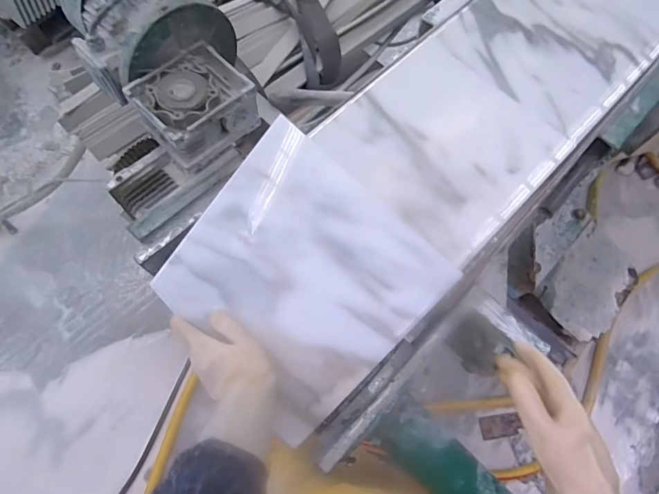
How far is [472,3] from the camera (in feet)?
2.451

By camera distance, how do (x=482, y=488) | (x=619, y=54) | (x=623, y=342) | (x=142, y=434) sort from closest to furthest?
(x=482, y=488) < (x=619, y=54) < (x=142, y=434) < (x=623, y=342)

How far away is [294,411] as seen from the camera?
527 mm

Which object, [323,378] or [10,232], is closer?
[323,378]

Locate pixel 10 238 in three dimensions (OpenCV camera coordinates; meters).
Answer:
(-1.014, -0.028, 1.337)

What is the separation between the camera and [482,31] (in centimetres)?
72.0

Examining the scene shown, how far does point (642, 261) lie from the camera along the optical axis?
137.6 centimetres

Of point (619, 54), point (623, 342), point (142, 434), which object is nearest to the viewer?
point (619, 54)

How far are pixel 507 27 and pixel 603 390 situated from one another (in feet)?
3.617

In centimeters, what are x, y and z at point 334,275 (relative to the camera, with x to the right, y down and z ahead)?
(0.6, 3.6, 52.0)

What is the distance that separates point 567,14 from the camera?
28.93 inches

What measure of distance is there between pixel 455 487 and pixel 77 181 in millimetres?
1337

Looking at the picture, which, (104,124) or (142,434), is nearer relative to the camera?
(104,124)

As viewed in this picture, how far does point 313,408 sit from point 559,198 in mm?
507

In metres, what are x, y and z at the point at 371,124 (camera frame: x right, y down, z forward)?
(0.064, -0.187, 0.645)

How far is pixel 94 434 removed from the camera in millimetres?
1170

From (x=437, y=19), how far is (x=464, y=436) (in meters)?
1.031

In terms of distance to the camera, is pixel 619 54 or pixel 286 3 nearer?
pixel 619 54

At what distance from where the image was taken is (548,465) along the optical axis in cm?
40.4

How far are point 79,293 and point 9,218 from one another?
0.337 m

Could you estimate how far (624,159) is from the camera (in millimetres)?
1497

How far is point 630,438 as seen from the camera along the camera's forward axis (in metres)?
1.214

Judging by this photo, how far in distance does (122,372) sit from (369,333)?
1.016 metres
